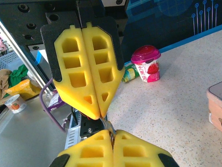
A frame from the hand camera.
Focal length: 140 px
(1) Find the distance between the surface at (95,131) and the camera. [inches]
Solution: 15.3
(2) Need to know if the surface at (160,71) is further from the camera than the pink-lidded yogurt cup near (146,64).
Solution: Yes
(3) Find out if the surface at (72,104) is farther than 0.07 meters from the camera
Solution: Yes
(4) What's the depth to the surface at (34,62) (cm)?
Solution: 69.9
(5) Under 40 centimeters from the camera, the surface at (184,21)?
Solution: No
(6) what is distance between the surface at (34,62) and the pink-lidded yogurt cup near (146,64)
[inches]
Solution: 21.7
